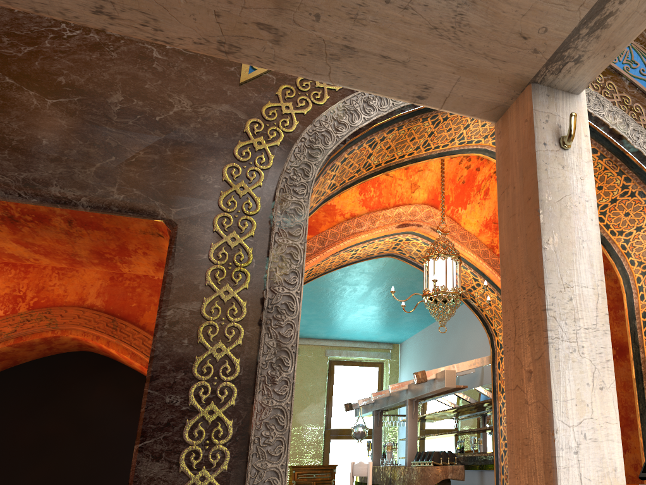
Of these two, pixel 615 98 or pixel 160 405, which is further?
pixel 615 98

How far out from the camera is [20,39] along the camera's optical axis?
3.77m

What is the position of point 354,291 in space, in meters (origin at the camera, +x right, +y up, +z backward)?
(0.61, -0.93, -10.46)

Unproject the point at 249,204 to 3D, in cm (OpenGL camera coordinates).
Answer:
(-45, 23, -364)

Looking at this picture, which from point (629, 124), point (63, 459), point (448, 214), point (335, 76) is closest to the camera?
point (335, 76)

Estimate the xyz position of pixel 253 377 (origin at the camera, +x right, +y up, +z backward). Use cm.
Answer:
(-38, -79, -326)

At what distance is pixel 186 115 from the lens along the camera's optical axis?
3795 millimetres

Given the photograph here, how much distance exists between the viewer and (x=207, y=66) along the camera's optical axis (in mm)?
3957

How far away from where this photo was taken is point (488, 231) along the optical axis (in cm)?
760

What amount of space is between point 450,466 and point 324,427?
672 cm

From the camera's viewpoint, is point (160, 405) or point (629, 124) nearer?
point (160, 405)

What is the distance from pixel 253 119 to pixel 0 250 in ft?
6.11

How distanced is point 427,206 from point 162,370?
4885 mm

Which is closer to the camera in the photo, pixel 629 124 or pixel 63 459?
pixel 629 124

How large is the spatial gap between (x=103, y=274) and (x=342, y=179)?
10.5 feet

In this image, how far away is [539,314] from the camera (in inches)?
54.8

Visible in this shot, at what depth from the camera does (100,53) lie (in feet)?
12.6

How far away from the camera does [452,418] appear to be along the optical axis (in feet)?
34.6

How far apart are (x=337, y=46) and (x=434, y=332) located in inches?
448

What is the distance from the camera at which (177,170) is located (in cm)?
365

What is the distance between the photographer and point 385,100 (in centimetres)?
404

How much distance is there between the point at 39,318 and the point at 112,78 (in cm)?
339

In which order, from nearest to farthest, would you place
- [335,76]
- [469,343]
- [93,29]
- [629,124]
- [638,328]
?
[335,76] → [93,29] → [629,124] → [638,328] → [469,343]
